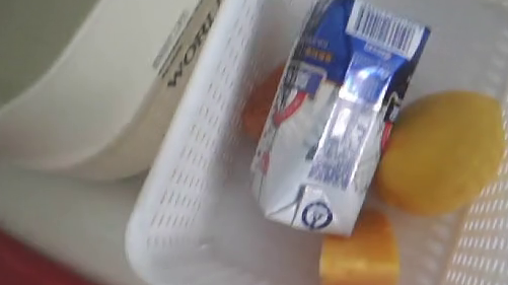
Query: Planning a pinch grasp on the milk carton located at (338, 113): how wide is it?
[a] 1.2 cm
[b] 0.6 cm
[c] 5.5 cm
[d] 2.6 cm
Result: [c]
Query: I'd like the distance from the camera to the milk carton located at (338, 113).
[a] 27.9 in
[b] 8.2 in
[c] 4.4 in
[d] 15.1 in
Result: [b]
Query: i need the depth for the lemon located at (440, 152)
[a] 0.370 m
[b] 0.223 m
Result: [b]
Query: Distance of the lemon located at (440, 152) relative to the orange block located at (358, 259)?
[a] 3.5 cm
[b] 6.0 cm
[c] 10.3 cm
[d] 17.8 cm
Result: [b]
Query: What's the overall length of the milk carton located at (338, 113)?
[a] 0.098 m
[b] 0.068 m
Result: [a]
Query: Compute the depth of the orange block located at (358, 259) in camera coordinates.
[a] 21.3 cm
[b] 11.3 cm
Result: [a]
